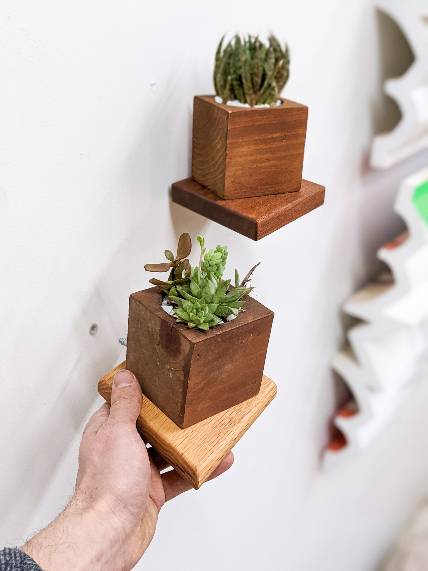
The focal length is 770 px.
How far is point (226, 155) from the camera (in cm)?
58.5
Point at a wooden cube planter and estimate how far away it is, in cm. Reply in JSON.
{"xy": [196, 359], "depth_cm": 54.3}
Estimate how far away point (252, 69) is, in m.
0.590
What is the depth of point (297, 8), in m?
0.705
